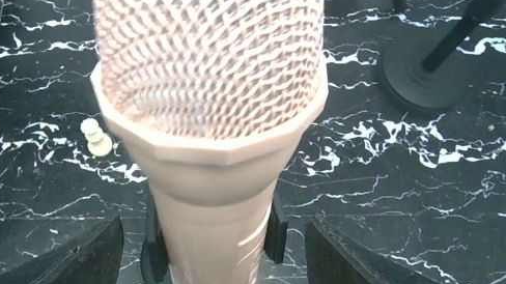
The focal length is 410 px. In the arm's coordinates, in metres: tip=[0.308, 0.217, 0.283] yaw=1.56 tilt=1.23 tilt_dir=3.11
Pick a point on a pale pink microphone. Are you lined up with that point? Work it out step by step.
Pale pink microphone: at (209, 76)
Where the gripper would land if it went straight down: (212, 228)
Gap right in the picture ≈ -0.005 m
Gap up in the picture ≈ 0.007 m
Picture right, in the arm's axes = (cos(yaw), sin(yaw)) = (cos(1.56), sin(1.56)) = (0.011, 1.000)
Picture up, in the arm's axes = (-sin(yaw), cos(yaw)) = (-1.000, 0.011)
Move = gap right * picture right + gap up * picture up = -0.005 * (0.011, 1.000) + 0.007 * (-1.000, 0.011) = (-0.007, -0.005) m
Goal = tip + move = (0.308, 0.217) + (-0.007, -0.005) = (0.301, 0.212) m
Distance to move = sqrt((-0.007)^2 + (-0.005)^2) = 0.009 m
Lined up (within 0.02 m)? 0.009 < 0.02, so yes
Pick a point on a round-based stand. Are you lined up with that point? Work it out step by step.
Round-based stand: at (424, 92)
Where the gripper would land if it went straight down: (212, 228)
Gap right in the picture ≈ 0.257 m
Gap up in the picture ≈ 0.220 m
Picture right, in the arm's axes = (cos(yaw), sin(yaw)) = (cos(1.56), sin(1.56)) = (0.011, 1.000)
Picture up, in the arm's axes = (-sin(yaw), cos(yaw)) = (-1.000, 0.011)
Move = gap right * picture right + gap up * picture up = 0.257 * (0.011, 1.000) + 0.220 * (-1.000, 0.011) = (-0.217, 0.259) m
Goal = tip + move = (0.308, 0.217) + (-0.217, 0.259) = (0.091, 0.476) m
Distance to move = sqrt((-0.217)^2 + 0.259^2) = 0.338 m
Lined up (within 0.02 m)? 0.338 >= 0.02, so no
